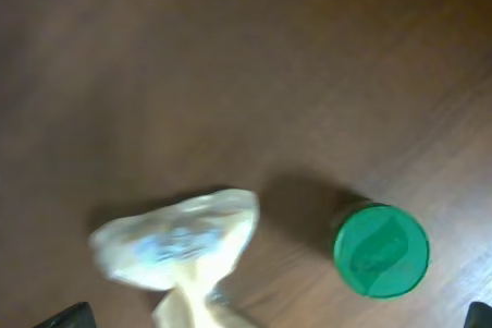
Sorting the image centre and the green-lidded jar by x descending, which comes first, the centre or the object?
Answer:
the object
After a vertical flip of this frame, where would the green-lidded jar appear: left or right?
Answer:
right
